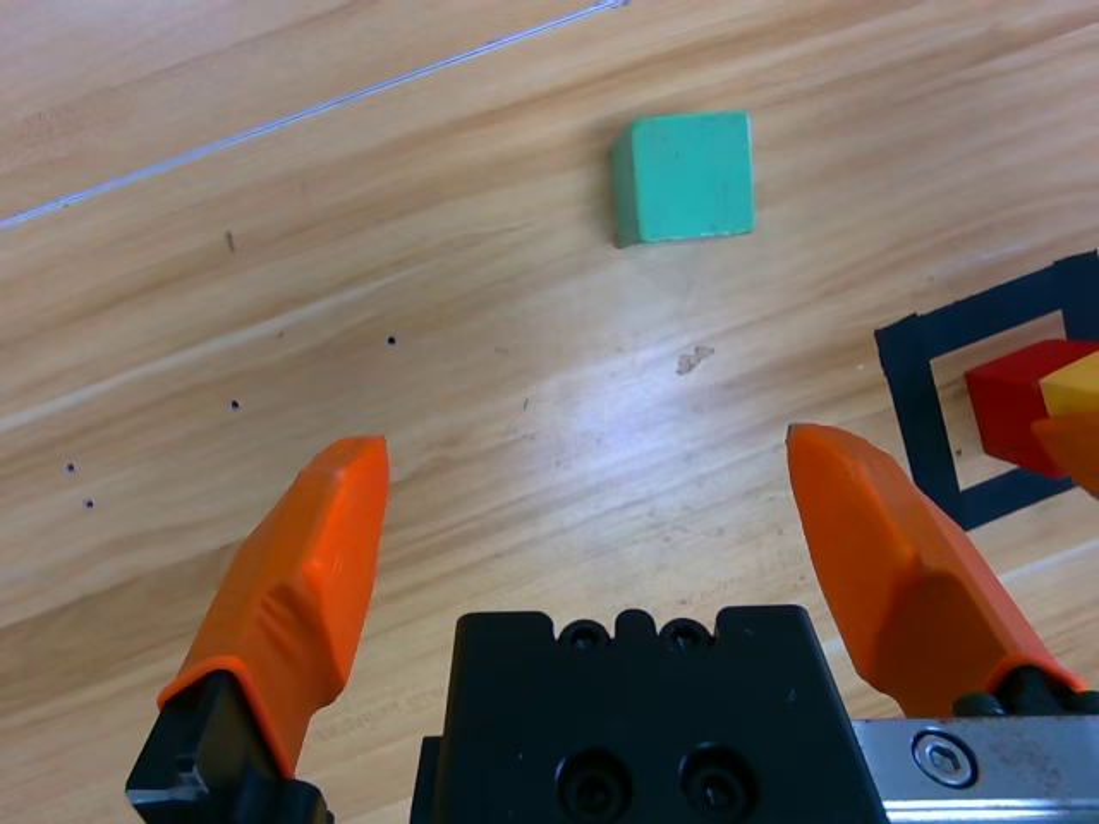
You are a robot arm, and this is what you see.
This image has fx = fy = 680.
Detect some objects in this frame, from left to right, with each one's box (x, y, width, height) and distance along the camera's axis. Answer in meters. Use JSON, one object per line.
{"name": "green cube", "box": [611, 112, 143, 135], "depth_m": 0.225}
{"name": "red block", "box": [965, 340, 134, 137], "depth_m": 0.270}

